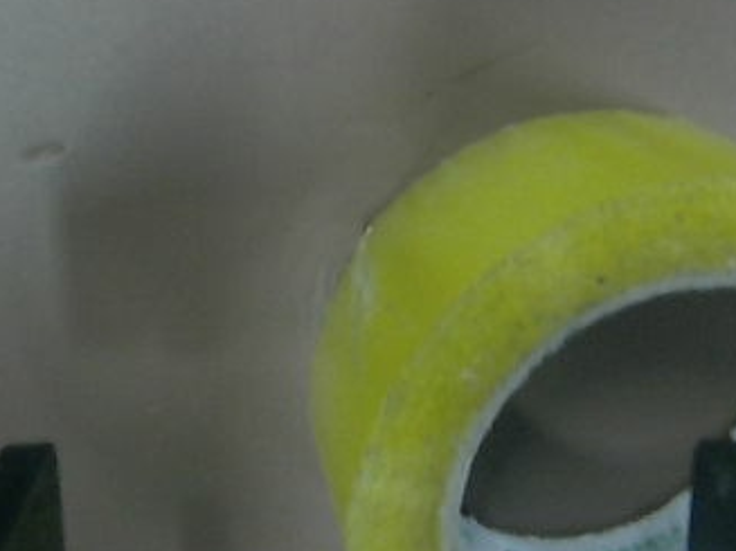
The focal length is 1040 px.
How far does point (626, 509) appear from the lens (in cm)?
21.1

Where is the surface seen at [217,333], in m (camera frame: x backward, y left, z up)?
(-0.188, 0.027, -0.011)

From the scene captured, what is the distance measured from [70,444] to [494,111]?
97 millimetres

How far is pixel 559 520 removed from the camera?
209 mm

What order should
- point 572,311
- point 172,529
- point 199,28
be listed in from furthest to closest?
point 172,529 → point 199,28 → point 572,311

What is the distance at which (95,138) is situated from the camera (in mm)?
173

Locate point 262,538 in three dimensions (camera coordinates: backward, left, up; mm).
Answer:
(-203, 21, -51)

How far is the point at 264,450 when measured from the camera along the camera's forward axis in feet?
0.648

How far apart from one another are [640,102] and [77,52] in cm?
9.7

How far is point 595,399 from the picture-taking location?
203 mm

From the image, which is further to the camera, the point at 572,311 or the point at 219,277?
the point at 219,277

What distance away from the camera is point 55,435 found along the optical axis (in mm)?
190

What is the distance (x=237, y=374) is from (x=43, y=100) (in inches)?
2.37

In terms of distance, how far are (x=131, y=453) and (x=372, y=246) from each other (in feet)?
0.197

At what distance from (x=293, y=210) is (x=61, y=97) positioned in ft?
0.144

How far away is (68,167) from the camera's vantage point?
0.174 m

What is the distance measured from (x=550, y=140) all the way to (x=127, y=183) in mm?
71

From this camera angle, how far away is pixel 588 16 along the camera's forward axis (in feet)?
0.585

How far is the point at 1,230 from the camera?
17.6 cm

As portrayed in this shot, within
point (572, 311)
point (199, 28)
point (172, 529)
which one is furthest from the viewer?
point (172, 529)

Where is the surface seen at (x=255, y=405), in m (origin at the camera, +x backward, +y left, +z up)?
(-0.194, 0.021, -0.024)

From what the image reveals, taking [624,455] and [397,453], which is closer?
[397,453]

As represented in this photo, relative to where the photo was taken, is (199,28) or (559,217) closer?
(559,217)
